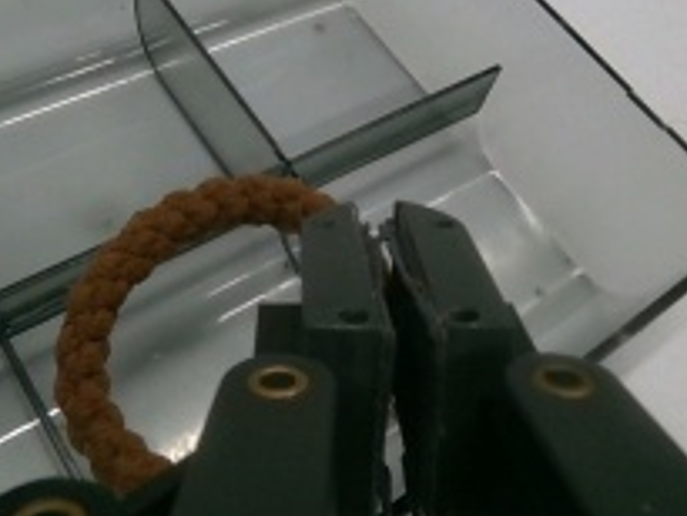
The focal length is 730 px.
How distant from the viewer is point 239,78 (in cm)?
17.9

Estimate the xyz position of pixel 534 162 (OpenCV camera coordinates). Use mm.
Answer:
(45, -23, 173)

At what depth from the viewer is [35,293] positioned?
4.28 inches

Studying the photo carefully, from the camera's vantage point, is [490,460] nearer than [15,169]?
Yes

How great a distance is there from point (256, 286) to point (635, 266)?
0.08m

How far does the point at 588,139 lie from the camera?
157 millimetres

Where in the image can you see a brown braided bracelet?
[98, 299]

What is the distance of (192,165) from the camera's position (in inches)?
6.33

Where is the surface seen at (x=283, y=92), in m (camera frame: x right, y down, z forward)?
(-0.015, -0.042, 0.180)

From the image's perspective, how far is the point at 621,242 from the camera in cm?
16.3

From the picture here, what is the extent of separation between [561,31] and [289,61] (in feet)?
0.23

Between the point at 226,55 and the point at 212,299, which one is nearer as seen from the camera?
the point at 212,299

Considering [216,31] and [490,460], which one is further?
[216,31]

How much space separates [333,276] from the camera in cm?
8.8

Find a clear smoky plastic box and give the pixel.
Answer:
(531,75)

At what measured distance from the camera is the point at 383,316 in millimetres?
81

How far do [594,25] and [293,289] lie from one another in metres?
0.14

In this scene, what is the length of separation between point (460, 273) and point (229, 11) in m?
0.13

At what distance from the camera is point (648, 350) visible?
6.76 inches
